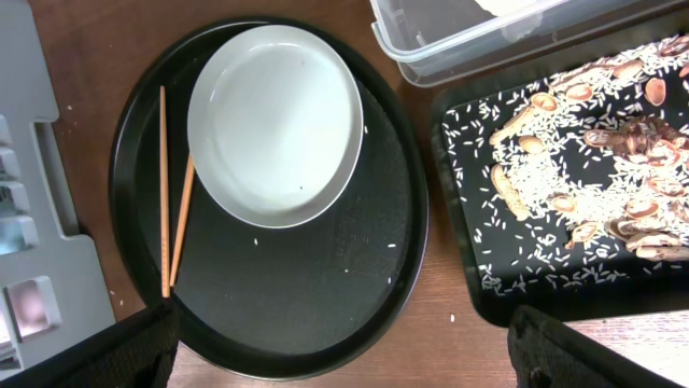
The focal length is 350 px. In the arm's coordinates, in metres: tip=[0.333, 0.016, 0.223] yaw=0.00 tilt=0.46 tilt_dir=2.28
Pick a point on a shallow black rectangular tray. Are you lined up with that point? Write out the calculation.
Shallow black rectangular tray: at (651, 294)
Going straight down, the gripper lands at: (420, 216)
Error right in the image ≈ 0.165 m
Error up in the image ≈ -0.048 m
Image right, in the arm's axes = (cos(yaw), sin(yaw)) = (cos(0.00), sin(0.00)) = (1.000, 0.000)
Image up, in the arm's axes = (-sin(yaw), cos(yaw)) = (0.000, 1.000)
Move = error right × image right + error up × image up = 0.165 × (1.000, 0.000) + (-0.048) × (0.000, 1.000) = (0.165, -0.048) m
Target = tip + move = (0.333, 0.016) + (0.165, -0.048) = (0.498, -0.032) m
Length of the move = √(0.165² + (-0.048)²) = 0.172 m
Lined up (within 0.02 m)? 0.172 ≥ 0.02, so no
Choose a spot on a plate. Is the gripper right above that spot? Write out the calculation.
Plate: at (276, 123)
Going straight down, the gripper lands at: (420, 216)
Error right in the image ≈ -0.142 m
Error up in the image ≈ 0.084 m
Image right, in the arm's axes = (cos(yaw), sin(yaw)) = (cos(0.00), sin(0.00)) = (1.000, 0.000)
Image up, in the arm's axes = (-sin(yaw), cos(yaw)) = (0.000, 1.000)
Move = error right × image right + error up × image up = -0.142 × (1.000, 0.000) + 0.084 × (0.000, 1.000) = (-0.142, 0.084) m
Target = tip + move = (0.333, 0.016) + (-0.142, 0.084) = (0.191, 0.100) m
Length of the move = √((-0.142)² + 0.084²) = 0.165 m
Lined up (within 0.02 m)? 0.165 ≥ 0.02, so no
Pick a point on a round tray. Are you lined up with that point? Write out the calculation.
Round tray: at (291, 296)
Going straight down, the gripper lands at: (420, 216)
Error right in the image ≈ -0.129 m
Error up in the image ≈ -0.093 m
Image right, in the arm's axes = (cos(yaw), sin(yaw)) = (cos(0.00), sin(0.00)) = (1.000, 0.000)
Image up, in the arm's axes = (-sin(yaw), cos(yaw)) = (0.000, 1.000)
Move = error right × image right + error up × image up = -0.129 × (1.000, 0.000) + (-0.093) × (0.000, 1.000) = (-0.129, -0.093) m
Target = tip + move = (0.333, 0.016) + (-0.129, -0.093) = (0.204, -0.077) m
Length of the move = √((-0.129)² + (-0.093)²) = 0.159 m
Lined up (within 0.02 m)? 0.159 ≥ 0.02, so no
